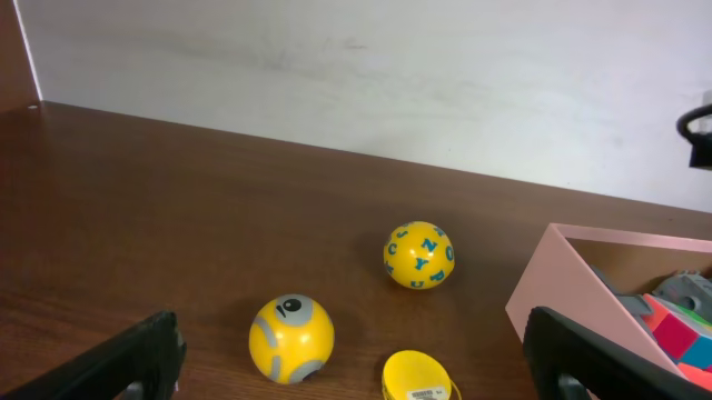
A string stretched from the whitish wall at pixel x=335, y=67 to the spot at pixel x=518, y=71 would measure twenty-eight centimetres.
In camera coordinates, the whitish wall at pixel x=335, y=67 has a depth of fifty-six centimetres.
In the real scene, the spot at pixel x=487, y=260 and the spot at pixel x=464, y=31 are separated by thirty-three centimetres, point to point.
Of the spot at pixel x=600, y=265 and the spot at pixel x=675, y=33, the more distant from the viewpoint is the spot at pixel x=675, y=33.
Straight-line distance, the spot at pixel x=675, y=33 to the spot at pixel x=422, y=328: fifty-six centimetres.
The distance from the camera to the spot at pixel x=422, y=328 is thirty-one centimetres.
